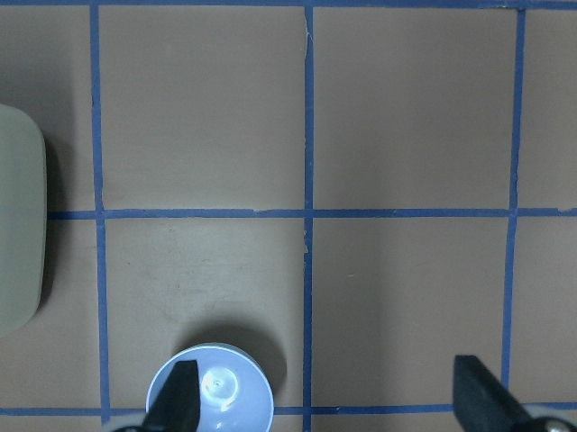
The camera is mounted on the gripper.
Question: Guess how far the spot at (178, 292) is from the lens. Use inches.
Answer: I'd estimate 19.3 inches.

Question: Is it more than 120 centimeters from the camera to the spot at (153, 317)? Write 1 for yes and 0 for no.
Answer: 0

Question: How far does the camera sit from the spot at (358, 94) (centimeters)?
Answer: Around 47.8 centimeters.

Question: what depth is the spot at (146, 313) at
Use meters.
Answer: About 0.492 meters.

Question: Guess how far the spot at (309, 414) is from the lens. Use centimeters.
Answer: The camera is 50.6 centimeters from the spot at (309, 414).

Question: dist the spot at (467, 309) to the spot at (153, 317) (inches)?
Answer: I'd say 14.7 inches.

